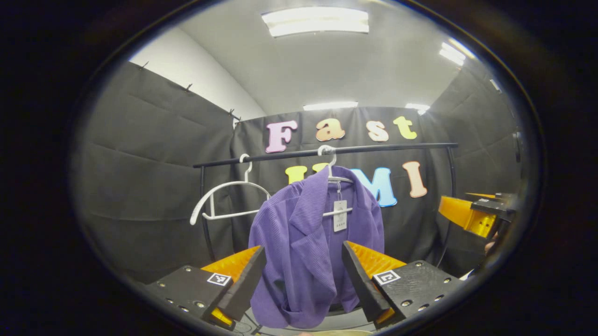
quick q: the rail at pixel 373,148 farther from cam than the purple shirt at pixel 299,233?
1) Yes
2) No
1) Yes
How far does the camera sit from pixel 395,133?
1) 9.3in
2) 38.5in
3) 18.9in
2) 38.5in
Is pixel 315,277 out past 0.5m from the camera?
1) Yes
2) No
2) No
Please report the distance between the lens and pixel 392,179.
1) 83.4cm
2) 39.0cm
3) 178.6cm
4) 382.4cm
1) 83.4cm
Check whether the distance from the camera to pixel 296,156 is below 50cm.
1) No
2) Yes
2) Yes
